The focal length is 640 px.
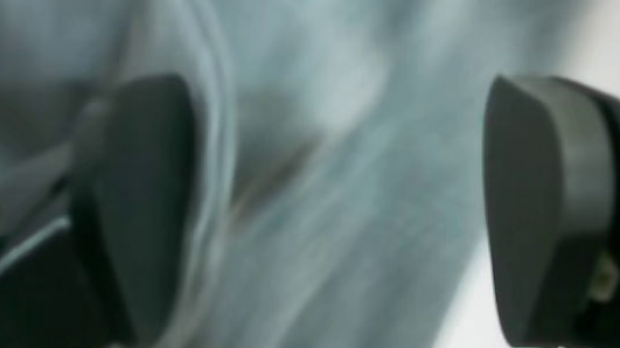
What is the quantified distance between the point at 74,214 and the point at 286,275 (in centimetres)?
11.4

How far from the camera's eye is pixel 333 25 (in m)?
0.192

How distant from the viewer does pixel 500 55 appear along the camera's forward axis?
0.683 feet

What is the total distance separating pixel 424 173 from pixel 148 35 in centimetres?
9.2

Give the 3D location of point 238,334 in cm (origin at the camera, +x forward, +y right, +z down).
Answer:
(18.9, -2.0, 4.7)

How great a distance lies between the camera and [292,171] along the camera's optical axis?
191 mm

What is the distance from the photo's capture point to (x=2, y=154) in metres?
0.154

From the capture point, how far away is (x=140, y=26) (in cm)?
16.9

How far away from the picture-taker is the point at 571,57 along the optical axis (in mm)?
217

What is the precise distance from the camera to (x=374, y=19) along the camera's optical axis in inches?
7.70

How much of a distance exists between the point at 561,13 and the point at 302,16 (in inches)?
3.69

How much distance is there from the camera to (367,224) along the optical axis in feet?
0.647

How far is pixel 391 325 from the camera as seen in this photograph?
201 mm

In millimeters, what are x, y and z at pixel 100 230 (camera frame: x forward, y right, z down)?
(83, -26, 7)

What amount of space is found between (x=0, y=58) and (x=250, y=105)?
0.213 ft

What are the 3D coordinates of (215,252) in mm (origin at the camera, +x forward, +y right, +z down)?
(187, -27, 23)

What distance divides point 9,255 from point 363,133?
0.133m
